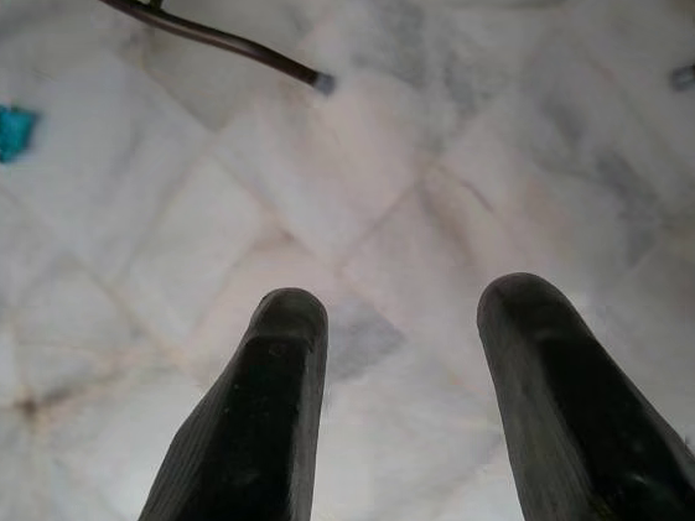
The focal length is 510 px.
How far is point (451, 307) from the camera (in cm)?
65.1
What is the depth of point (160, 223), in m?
0.759
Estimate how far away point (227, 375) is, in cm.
7.0
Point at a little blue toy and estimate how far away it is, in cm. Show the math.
Pixel: (9, 140)
Opposite edges: (7, 162), (15, 107)
Span in pixels = sqrt((15 - 7)^2 + (162 - 107)^2) = 56 px
Physical span ≈ 8.9 cm
Distance = focal length * physical span / span in pixels = 510 * 8.9 / 56 = 81.1 cm
